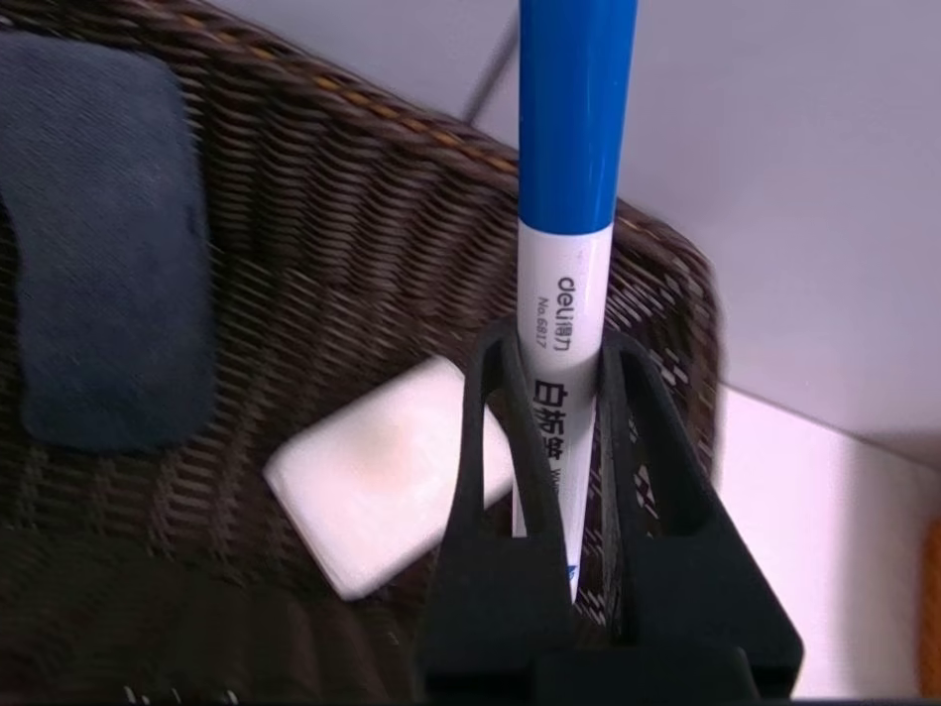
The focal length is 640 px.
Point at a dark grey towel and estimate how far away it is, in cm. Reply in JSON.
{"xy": [79, 102], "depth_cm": 18.1}
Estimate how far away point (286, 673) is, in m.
0.190
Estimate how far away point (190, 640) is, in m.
0.191
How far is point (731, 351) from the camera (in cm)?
34.2
